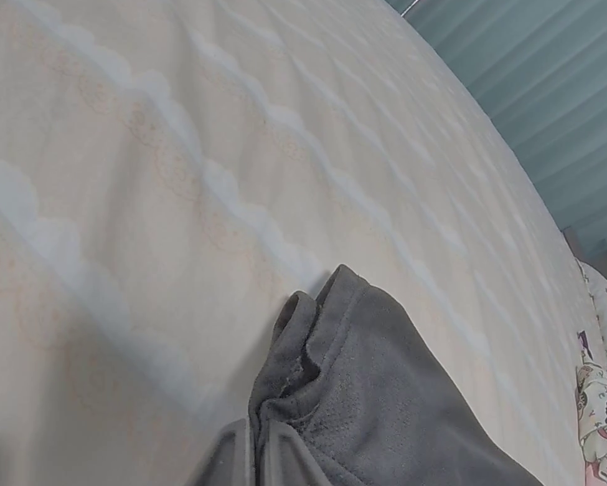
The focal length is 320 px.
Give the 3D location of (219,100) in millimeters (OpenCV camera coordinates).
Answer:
(-45, -80, 169)

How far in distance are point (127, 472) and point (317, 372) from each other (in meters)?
0.08

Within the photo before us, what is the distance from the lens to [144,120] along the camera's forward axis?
0.13m

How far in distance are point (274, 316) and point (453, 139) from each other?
1.475 feet

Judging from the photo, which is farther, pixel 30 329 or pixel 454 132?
pixel 454 132

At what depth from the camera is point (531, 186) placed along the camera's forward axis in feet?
3.35

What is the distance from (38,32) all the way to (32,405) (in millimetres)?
170

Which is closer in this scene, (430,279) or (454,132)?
(430,279)

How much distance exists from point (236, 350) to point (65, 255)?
0.07 meters

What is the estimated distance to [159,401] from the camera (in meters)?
0.09

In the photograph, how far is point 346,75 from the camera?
1.012 ft

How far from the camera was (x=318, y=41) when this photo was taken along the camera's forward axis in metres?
0.31

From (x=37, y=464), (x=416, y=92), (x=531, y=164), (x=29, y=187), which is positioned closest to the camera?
(x=37, y=464)

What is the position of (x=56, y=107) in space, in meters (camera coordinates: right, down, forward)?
(-0.099, -0.058, 0.104)

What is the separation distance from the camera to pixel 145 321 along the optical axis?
0.10 m

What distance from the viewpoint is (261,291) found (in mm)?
135

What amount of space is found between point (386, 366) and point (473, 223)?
268 millimetres

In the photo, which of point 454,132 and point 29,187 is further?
point 454,132

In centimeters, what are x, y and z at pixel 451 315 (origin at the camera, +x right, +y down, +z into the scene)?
(11.4, 5.4, 23.5)

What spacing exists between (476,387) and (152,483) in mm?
233

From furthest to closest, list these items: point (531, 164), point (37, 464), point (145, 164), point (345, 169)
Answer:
1. point (531, 164)
2. point (345, 169)
3. point (145, 164)
4. point (37, 464)

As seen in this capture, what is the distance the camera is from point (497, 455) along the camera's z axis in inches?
7.18

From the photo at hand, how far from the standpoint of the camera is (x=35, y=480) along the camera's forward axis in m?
0.05
